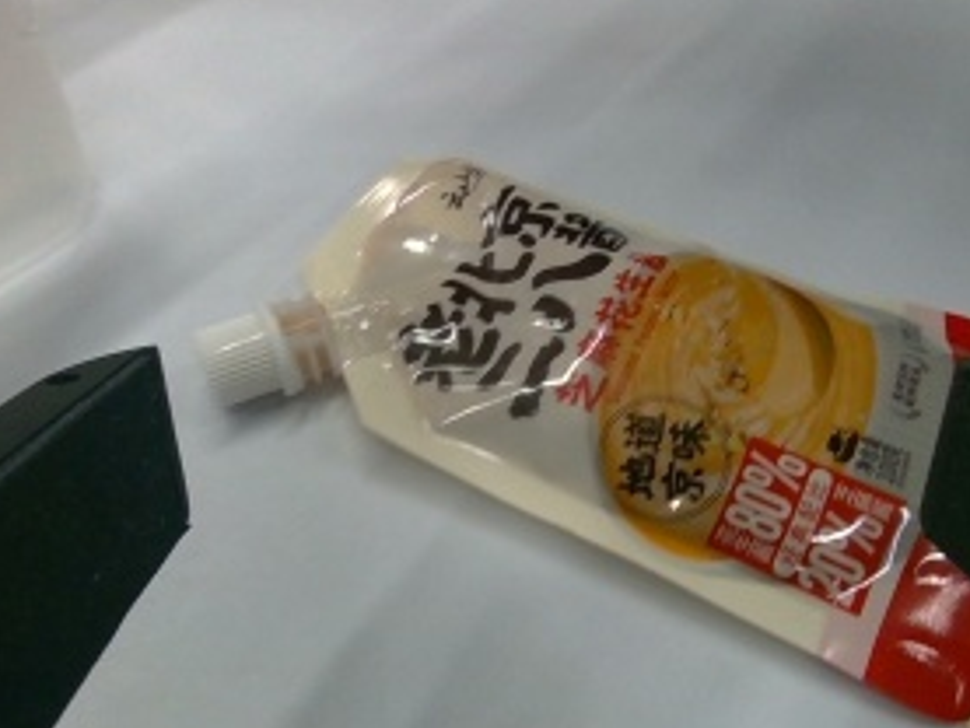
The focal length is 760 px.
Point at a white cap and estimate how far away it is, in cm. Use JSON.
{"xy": [250, 365], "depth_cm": 15.5}
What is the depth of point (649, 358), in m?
0.153
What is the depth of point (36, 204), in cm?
18.7
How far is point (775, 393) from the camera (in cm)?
14.9
